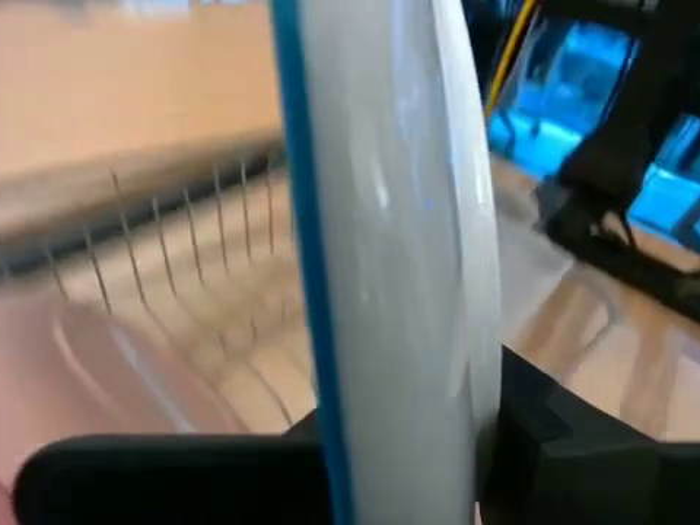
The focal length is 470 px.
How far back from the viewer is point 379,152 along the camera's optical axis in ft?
0.181

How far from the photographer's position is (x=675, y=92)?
0.473 metres

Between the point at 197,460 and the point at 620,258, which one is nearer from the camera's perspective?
the point at 197,460

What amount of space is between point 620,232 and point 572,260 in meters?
0.073

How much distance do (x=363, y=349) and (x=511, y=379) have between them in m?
0.033

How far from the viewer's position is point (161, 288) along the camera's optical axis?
1.579ft

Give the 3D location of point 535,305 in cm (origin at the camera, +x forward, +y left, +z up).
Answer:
(55.9, -22.6, -5.2)

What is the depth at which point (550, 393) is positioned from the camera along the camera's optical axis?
0.230ft

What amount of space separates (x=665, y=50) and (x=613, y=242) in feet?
0.821

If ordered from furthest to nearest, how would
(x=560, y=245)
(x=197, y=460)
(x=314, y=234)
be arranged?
(x=560, y=245), (x=314, y=234), (x=197, y=460)

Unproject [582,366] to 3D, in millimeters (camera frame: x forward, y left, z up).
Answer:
(490, -250, -112)

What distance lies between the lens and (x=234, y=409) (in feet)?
1.263

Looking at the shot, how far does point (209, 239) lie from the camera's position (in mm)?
555

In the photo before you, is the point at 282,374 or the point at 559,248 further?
the point at 559,248

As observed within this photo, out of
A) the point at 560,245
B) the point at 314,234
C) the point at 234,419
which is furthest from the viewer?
the point at 560,245

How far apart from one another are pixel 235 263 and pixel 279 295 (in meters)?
0.069

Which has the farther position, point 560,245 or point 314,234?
point 560,245

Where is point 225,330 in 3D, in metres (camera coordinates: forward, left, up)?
(0.453, 0.117, -0.064)

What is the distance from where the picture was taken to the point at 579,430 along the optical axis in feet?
0.195

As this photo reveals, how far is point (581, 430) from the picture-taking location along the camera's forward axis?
0.059m

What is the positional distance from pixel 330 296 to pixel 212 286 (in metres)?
0.462

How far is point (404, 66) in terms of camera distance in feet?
0.188
